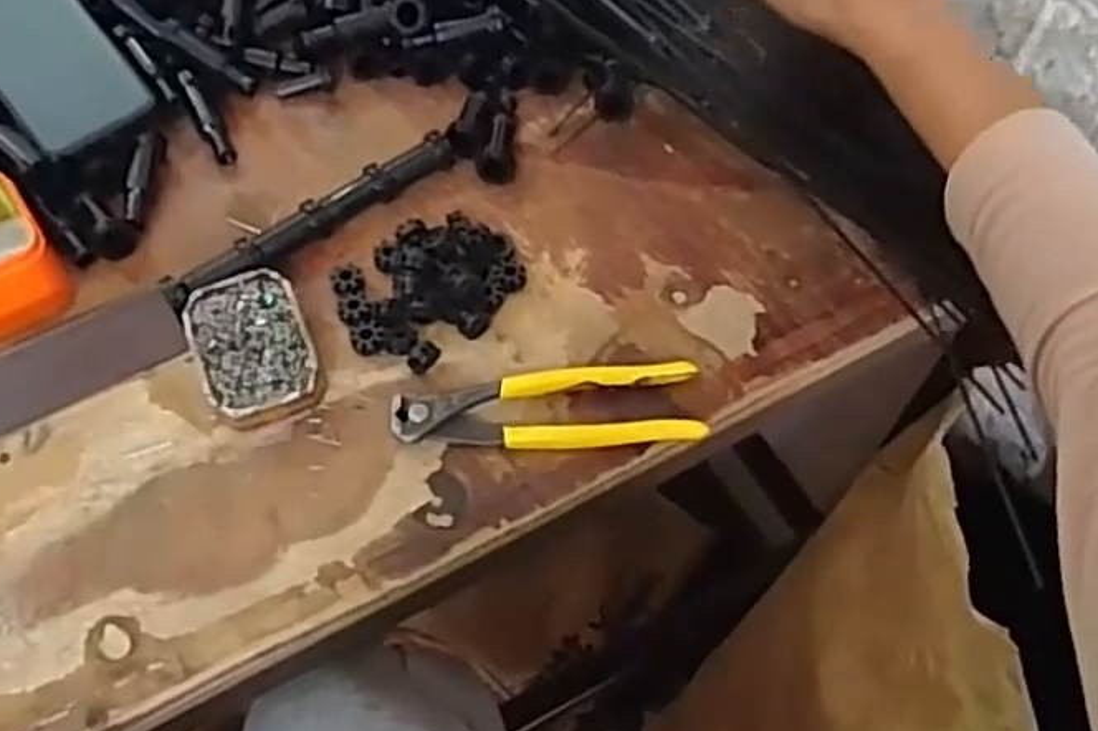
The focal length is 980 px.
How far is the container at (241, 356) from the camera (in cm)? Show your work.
Edges: (224, 279), (273, 419)
Real size ~ 8.3 cm
Size in pixels = sqrt((273 - 224)**2 + (419 - 279)**2) = 148 px
Distance from the camera = focal length * real size / size in pixels = 980 * 8.3 / 148 = 55.0 cm
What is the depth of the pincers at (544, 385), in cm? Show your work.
Edges: (400, 442), (703, 422)
Real size ~ 16.7 cm
Size in pixels = sqrt((703 - 400)**2 + (442 - 422)**2) = 304 px
Distance from the camera = focal length * real size / size in pixels = 980 * 16.7 / 304 = 53.8 cm
